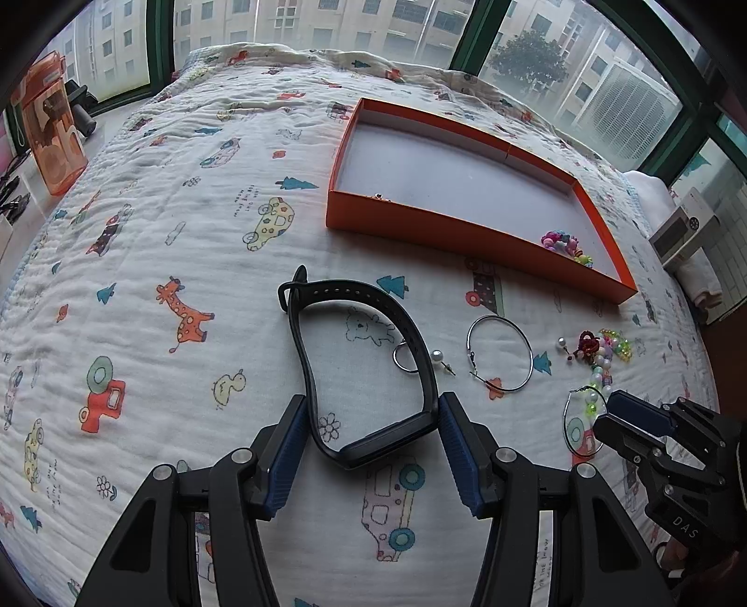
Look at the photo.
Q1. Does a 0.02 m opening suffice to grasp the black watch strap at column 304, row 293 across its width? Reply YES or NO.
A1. NO

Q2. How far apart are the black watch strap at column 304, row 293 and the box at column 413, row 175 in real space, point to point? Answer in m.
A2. The distance is about 0.157 m.

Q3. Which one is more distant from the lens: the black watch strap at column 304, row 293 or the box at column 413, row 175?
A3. the box

